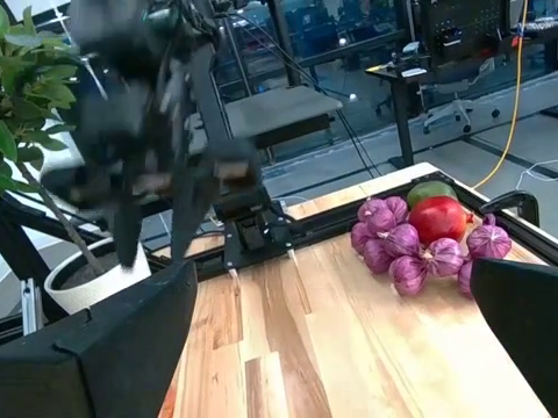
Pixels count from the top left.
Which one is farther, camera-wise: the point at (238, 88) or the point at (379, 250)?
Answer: The point at (238, 88)
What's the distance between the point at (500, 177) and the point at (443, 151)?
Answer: About 73.2 centimeters
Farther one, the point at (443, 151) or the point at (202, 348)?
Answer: The point at (443, 151)
